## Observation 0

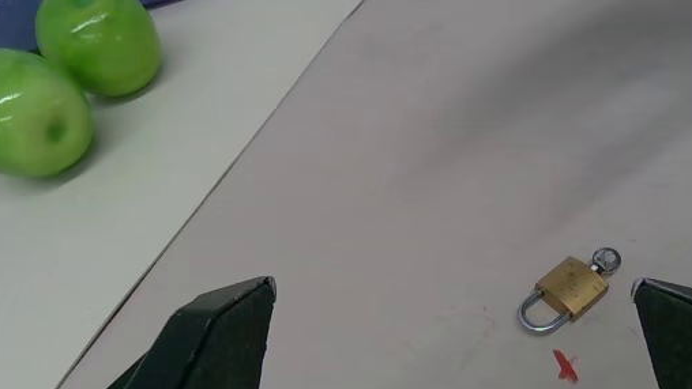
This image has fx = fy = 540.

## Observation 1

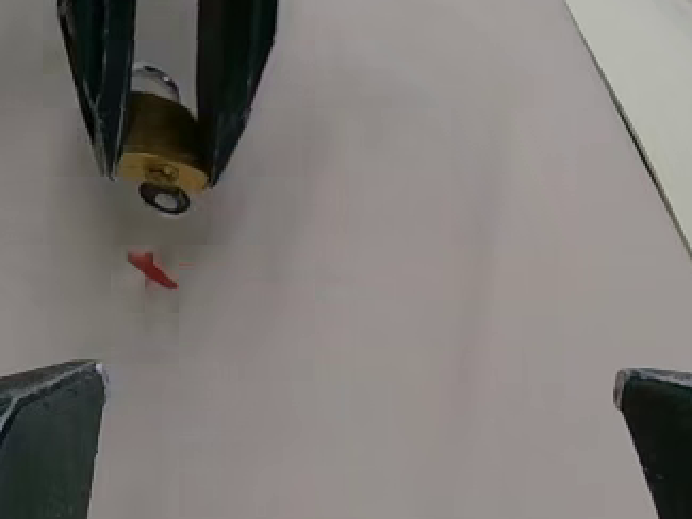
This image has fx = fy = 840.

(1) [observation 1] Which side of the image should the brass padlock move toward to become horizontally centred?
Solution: right
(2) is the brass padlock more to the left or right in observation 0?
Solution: right
